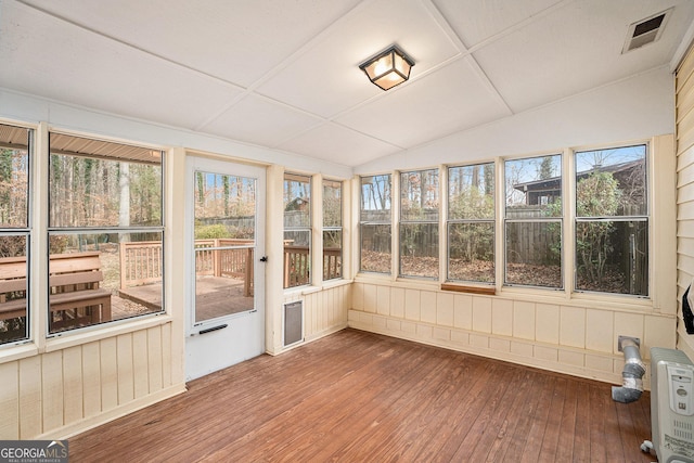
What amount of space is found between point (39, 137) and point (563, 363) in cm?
477

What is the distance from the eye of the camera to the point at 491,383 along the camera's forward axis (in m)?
2.97

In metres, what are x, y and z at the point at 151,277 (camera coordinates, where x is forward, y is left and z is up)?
(2.73, 1.70, -0.39)

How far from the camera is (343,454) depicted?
2.03 meters

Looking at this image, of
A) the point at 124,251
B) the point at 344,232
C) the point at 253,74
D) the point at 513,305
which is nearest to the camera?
the point at 253,74

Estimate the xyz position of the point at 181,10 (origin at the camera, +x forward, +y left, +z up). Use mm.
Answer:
(1543, 810, 1084)

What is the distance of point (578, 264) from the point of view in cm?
327

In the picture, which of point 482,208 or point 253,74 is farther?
point 482,208

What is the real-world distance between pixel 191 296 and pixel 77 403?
42.2 inches

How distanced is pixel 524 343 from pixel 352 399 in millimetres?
1986

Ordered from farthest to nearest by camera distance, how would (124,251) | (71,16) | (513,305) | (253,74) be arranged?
(513,305), (124,251), (253,74), (71,16)

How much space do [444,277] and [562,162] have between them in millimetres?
1804

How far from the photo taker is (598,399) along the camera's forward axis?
2.67 metres

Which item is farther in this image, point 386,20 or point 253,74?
point 253,74

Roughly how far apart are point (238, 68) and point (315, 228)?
7.76 feet

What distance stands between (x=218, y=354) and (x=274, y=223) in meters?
1.47

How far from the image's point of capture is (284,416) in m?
2.43

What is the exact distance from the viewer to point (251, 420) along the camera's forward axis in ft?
7.84

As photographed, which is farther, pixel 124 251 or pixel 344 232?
pixel 344 232

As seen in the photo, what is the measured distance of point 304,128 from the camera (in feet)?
10.3

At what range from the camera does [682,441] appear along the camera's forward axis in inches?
69.0

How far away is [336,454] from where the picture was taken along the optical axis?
6.64 feet

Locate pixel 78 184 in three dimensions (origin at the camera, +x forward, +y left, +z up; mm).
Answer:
(2357, 2010, 349)
